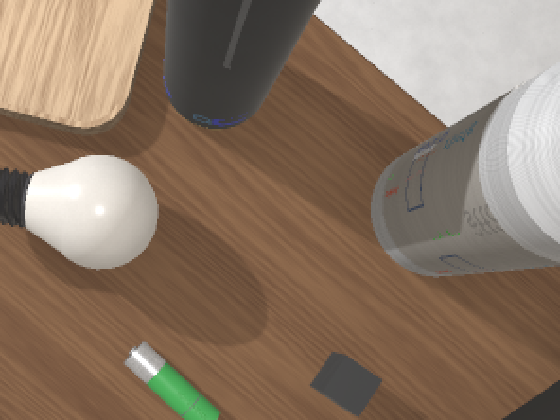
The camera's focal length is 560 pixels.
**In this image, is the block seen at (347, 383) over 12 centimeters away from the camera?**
yes

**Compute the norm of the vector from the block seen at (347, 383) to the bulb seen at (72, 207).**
14.7 centimeters

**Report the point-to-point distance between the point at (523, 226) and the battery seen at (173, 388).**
15.5 centimeters

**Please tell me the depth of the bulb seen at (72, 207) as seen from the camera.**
21.9 centimeters

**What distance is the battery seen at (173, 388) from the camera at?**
24.9 centimeters

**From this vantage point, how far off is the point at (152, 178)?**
27.8 centimeters

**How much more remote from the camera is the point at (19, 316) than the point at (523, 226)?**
5.1 centimeters

